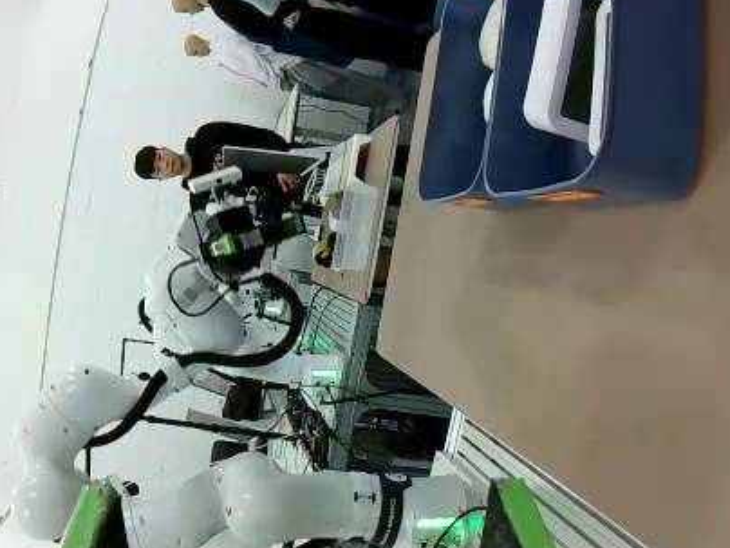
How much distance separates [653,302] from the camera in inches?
18.43

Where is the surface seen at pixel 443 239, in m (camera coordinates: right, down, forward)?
(0.117, -0.051, 0.966)

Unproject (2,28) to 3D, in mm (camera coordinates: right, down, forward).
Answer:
(-2367, -1702, 3684)

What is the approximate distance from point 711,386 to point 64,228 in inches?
162.73

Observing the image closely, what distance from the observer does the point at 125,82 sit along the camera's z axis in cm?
398.4

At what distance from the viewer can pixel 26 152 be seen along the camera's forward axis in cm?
378.5

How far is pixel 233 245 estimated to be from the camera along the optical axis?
35.20 inches

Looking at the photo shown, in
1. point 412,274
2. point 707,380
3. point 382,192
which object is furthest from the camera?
point 382,192

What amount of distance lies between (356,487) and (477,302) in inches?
15.29

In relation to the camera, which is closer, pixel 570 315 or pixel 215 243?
pixel 570 315

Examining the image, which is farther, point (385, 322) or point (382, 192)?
point (382, 192)

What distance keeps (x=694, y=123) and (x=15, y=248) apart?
4177 mm

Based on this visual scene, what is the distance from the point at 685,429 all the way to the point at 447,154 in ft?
1.57

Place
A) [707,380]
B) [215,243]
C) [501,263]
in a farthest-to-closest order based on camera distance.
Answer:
[215,243] → [501,263] → [707,380]

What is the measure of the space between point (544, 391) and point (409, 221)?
0.60 m

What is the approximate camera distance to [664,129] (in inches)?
16.56

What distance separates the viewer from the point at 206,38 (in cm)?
410.9

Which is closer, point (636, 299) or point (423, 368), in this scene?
point (636, 299)

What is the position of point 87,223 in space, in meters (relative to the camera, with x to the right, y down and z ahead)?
(-1.780, -0.346, 3.941)

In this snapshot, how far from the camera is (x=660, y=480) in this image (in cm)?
41.3

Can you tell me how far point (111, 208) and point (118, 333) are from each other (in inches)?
32.36

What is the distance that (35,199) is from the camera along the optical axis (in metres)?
3.81

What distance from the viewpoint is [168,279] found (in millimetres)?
983
